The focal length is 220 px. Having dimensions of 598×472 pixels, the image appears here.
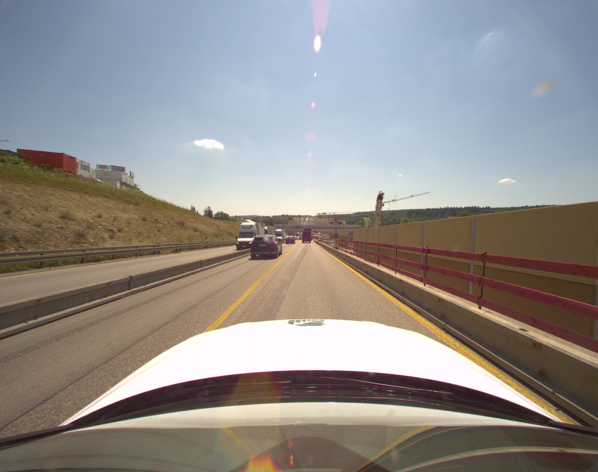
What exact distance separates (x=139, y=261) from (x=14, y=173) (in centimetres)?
1767

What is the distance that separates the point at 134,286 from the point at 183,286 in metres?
1.23

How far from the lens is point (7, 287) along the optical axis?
6895mm

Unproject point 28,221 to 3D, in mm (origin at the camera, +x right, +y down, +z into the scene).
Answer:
(-19550, -912, 15893)

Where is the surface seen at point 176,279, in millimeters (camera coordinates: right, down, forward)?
(-4492, 1586, 7944)

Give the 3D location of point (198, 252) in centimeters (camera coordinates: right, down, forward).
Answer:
(-1073, 177, 2294)

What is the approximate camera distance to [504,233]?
9.70 metres

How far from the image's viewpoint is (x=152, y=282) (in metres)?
6.79

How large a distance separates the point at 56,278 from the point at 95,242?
12.5 m

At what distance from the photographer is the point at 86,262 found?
1316 centimetres

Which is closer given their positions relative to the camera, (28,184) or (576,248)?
(576,248)

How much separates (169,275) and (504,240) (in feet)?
44.5

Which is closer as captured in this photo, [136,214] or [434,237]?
[434,237]

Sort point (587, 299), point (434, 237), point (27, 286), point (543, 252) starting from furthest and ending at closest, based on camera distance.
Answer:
1. point (434, 237)
2. point (543, 252)
3. point (27, 286)
4. point (587, 299)

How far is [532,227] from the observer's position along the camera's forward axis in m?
8.52

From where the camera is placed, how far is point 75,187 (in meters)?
25.5

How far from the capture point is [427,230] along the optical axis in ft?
52.1

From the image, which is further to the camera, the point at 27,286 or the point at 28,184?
the point at 28,184

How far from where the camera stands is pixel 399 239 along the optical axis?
2069 centimetres

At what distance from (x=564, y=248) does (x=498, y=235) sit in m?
2.58

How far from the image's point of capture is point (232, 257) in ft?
46.9

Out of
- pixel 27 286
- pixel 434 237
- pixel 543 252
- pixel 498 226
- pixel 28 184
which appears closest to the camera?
pixel 27 286

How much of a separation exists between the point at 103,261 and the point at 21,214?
8922 millimetres
